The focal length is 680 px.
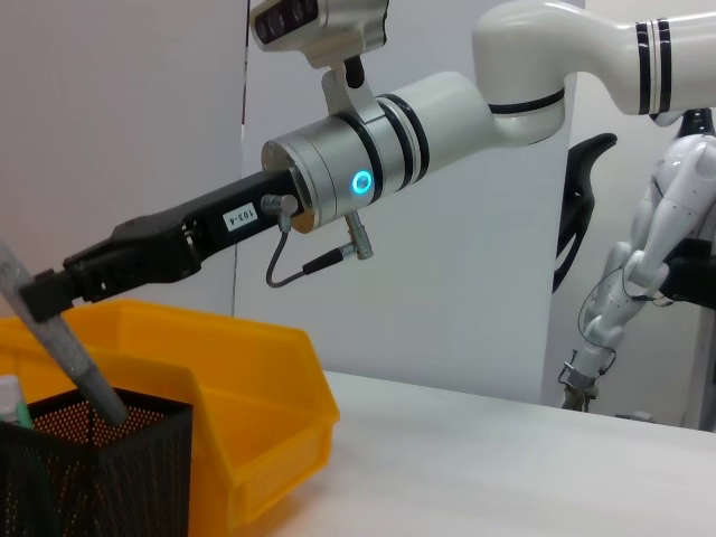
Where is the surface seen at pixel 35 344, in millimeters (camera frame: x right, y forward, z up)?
(-208, 454, -48)

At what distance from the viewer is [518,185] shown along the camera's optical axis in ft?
2.622

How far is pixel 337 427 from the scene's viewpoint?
2.173 ft

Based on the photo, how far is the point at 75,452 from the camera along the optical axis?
1.029 feet

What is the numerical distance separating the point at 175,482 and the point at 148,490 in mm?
22

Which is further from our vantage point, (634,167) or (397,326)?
(634,167)

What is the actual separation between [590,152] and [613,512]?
5.448 feet

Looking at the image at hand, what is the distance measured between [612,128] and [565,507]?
2.051 m

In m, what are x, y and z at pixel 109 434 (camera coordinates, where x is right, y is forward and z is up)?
(-0.139, 0.397, -0.094)

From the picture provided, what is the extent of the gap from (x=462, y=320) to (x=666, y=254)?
118.0 cm

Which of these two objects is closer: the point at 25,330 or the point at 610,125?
the point at 25,330

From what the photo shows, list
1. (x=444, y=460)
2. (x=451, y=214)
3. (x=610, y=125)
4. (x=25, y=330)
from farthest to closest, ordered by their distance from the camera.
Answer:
(x=610, y=125) → (x=451, y=214) → (x=444, y=460) → (x=25, y=330)

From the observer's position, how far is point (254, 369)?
536mm

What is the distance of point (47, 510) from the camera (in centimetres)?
32.4

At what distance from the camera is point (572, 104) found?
2.568ft

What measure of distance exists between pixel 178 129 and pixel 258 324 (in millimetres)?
427

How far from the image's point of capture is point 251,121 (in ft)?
2.854

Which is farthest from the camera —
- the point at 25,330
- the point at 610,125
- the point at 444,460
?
the point at 610,125

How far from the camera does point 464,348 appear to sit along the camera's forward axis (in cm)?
83.6

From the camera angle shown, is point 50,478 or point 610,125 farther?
point 610,125

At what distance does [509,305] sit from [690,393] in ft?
4.490

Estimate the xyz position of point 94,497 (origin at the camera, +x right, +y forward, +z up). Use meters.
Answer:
(-0.116, 0.312, -0.103)

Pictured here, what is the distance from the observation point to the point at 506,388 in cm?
83.0
